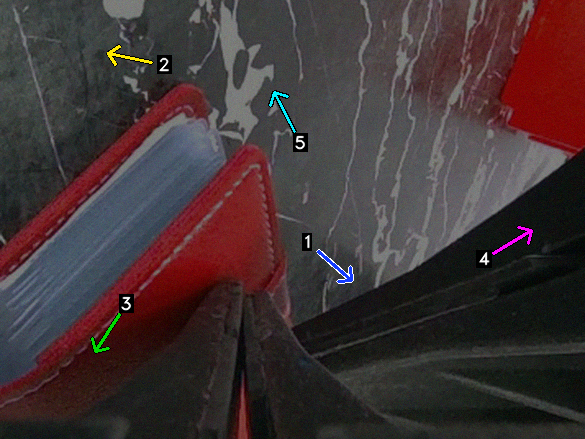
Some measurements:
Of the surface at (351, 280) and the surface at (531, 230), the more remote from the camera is the surface at (351, 280).
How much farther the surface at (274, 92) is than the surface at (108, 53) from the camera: 6 cm.
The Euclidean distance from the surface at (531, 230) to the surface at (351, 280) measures 17 cm.
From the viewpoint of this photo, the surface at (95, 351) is 11 cm away.
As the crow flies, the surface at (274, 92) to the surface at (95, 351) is 9 cm.
